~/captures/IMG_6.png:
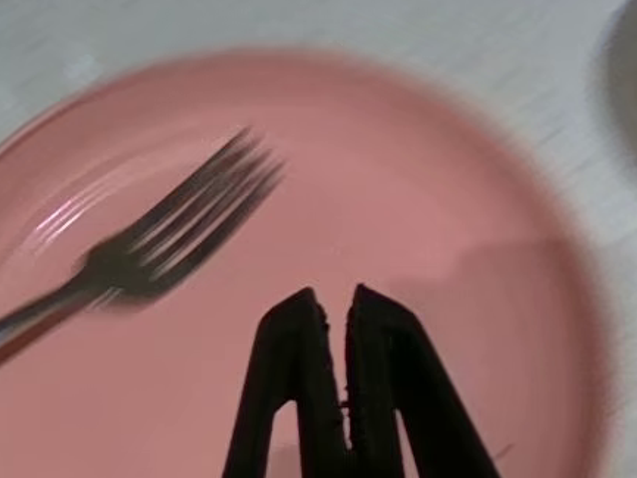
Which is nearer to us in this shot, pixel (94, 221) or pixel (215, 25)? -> pixel (94, 221)
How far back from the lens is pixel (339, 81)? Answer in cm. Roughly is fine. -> 29 cm
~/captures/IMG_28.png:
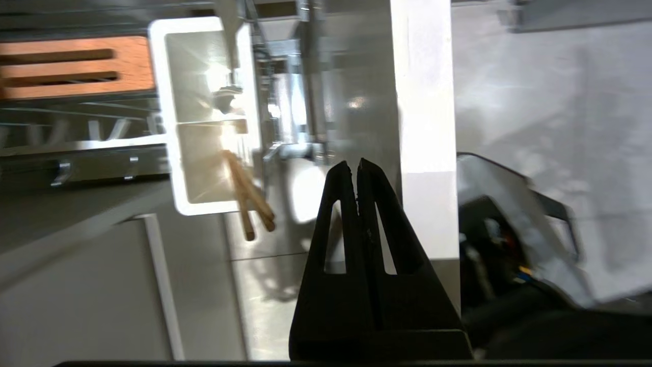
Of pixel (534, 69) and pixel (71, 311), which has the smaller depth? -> pixel (71, 311)
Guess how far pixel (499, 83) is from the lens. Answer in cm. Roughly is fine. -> 90 cm
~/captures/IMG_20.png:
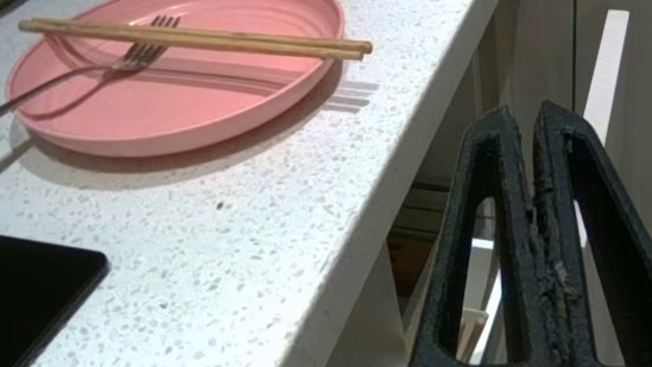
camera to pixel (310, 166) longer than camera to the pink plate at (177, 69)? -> no
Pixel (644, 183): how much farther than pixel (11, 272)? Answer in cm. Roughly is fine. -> 46 cm
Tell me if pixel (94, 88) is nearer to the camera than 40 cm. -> no
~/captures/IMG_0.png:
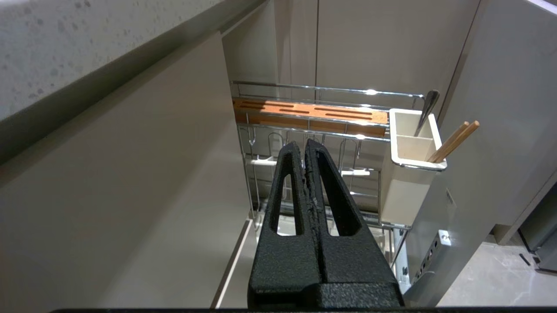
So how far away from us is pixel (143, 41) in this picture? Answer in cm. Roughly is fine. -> 19 cm
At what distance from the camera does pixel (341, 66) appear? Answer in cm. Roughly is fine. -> 71 cm
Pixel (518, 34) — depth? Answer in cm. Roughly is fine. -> 41 cm
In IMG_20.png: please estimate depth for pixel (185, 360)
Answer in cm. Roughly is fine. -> 33 cm
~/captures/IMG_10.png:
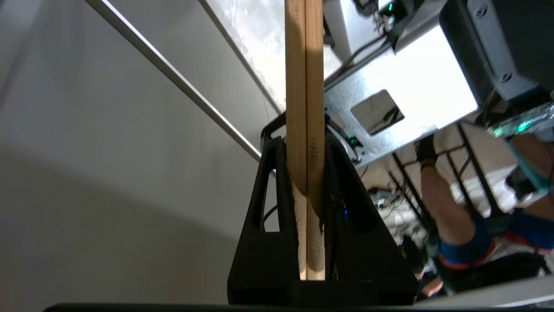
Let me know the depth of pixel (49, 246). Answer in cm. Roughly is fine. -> 20 cm
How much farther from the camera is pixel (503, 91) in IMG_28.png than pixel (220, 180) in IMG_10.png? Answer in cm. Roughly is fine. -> 45 cm
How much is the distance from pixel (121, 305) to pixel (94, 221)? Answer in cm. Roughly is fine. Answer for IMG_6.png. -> 3 cm
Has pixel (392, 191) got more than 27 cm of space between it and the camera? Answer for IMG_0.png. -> yes
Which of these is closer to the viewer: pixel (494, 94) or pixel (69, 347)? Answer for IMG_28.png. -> pixel (69, 347)
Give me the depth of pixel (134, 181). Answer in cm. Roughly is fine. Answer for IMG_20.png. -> 43 cm
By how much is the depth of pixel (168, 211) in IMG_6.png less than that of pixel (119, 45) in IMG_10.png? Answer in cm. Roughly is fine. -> 9 cm
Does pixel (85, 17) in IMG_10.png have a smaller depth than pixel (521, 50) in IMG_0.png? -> yes
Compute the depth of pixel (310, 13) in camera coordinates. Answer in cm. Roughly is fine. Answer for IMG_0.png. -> 65 cm
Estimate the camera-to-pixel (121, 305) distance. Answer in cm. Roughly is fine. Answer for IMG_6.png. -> 27 cm
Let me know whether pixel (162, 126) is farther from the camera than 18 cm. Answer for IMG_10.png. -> yes
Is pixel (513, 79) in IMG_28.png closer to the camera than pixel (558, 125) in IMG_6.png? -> no
